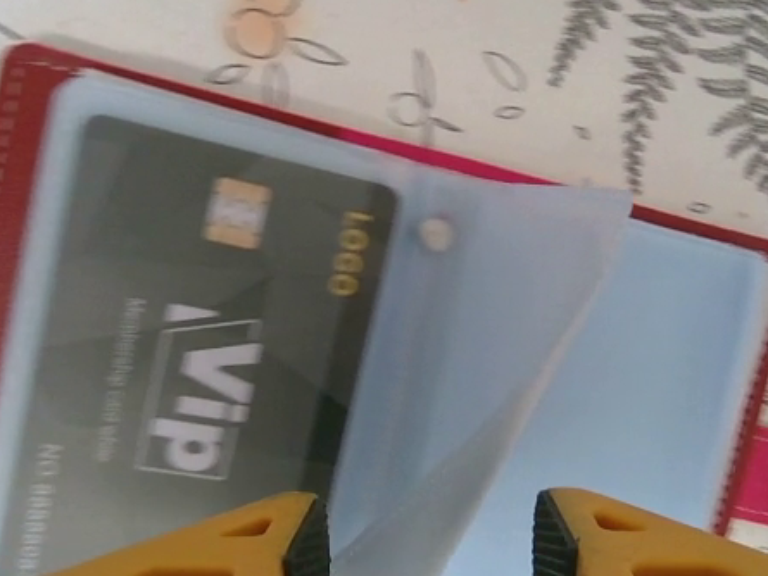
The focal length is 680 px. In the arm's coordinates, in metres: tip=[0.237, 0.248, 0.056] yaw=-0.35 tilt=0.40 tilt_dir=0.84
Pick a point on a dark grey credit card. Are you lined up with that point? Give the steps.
Dark grey credit card: pixel (216, 278)
Spot straight below the gripper: (400, 437)
Gap right in the image ≈ -0.033 m
Gap up in the image ≈ 0.032 m
Image right, in the arm's axes = (cos(yaw), sin(yaw)) = (cos(-0.35), sin(-0.35)) = (0.939, -0.343)
Image up, in the arm's axes = (-sin(yaw), cos(yaw)) = (0.343, 0.939)
Move = gap right × image right + gap up × image up = -0.033 × (0.939, -0.343) + 0.032 × (0.343, 0.939) = (-0.020, 0.041) m
Goal = tip + move = (0.237, 0.248) + (-0.020, 0.041) = (0.217, 0.289) m
Distance to move = √((-0.020)² + 0.041²) = 0.046 m
Lined up (within 0.02 m)? 0.046 ≥ 0.02, so no
